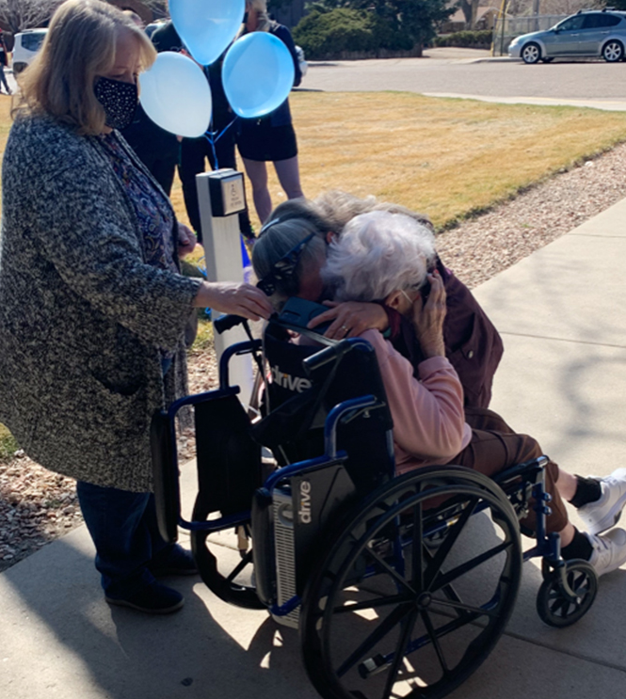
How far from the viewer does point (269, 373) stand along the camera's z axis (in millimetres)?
2326

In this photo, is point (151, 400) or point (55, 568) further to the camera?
point (55, 568)

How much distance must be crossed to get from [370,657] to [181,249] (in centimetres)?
137

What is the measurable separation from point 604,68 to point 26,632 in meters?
22.1

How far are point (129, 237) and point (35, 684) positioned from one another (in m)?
1.25

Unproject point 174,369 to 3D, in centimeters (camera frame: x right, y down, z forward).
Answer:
(-43, 6, 257)

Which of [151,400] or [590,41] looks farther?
[590,41]

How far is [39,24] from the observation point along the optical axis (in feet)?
124

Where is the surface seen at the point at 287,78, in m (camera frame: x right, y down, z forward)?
(-0.13, -1.36, 4.16)

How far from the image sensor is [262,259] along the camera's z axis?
2245 millimetres

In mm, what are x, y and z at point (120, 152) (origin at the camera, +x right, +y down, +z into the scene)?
(-549, -563, 2375)

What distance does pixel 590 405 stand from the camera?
12.3 ft

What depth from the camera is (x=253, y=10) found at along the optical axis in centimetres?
484

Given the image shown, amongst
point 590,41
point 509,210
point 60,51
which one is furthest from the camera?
point 590,41

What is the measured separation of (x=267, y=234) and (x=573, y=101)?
1402 centimetres

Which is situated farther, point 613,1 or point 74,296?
point 613,1

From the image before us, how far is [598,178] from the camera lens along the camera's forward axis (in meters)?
8.41

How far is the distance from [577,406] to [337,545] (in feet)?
7.23

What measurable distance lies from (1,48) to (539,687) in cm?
2574

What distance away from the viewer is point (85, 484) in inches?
100

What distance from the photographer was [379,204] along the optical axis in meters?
2.54

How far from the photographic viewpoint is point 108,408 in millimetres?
2368

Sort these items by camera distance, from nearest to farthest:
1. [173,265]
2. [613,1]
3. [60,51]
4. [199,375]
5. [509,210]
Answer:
[60,51] < [173,265] < [199,375] < [509,210] < [613,1]
